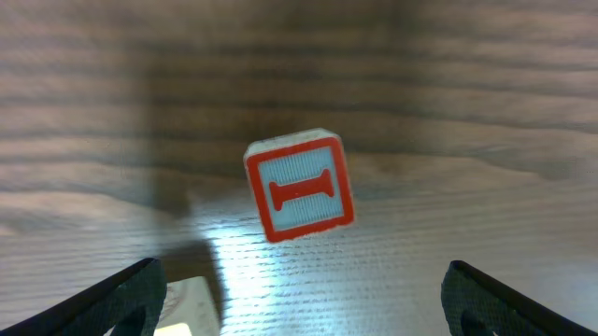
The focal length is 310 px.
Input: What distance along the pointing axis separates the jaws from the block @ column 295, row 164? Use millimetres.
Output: 10 millimeters.
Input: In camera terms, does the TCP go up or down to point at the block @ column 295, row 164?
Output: Up.
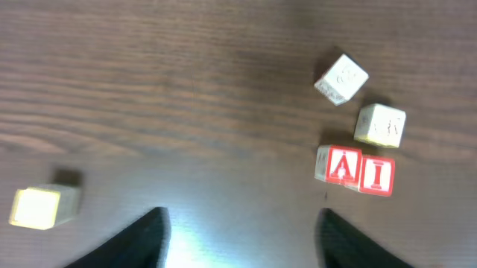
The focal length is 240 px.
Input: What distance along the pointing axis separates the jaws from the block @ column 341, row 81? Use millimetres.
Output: 142 millimeters.
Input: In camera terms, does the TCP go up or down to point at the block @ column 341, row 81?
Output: Up.
